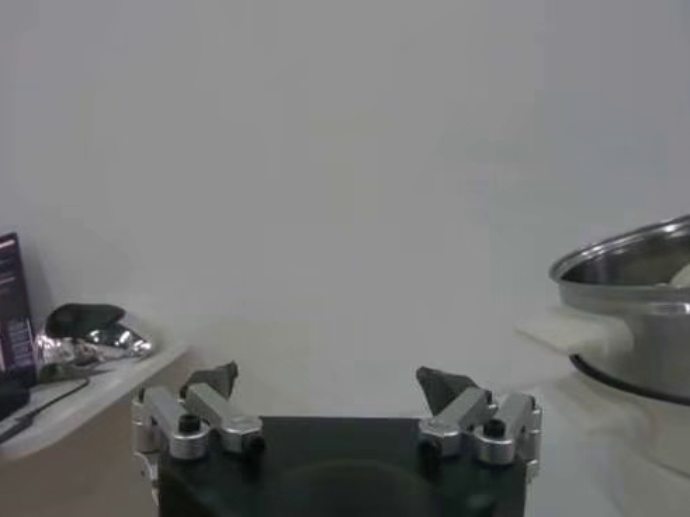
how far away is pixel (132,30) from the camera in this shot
69.9 centimeters
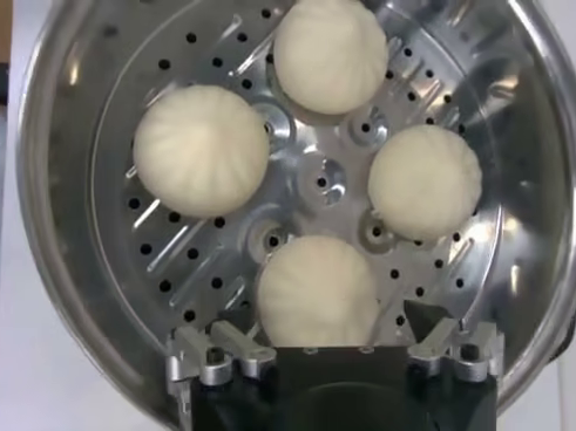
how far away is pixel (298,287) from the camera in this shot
23.5 centimeters
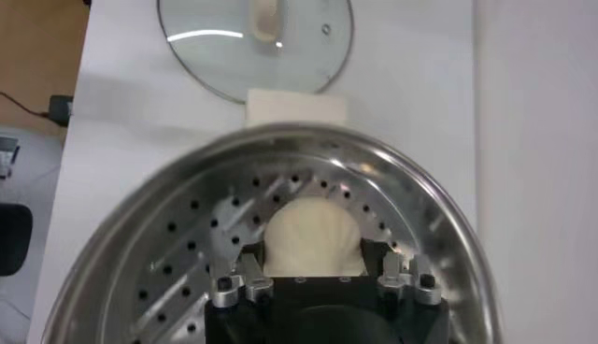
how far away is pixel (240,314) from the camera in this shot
13.7 centimeters
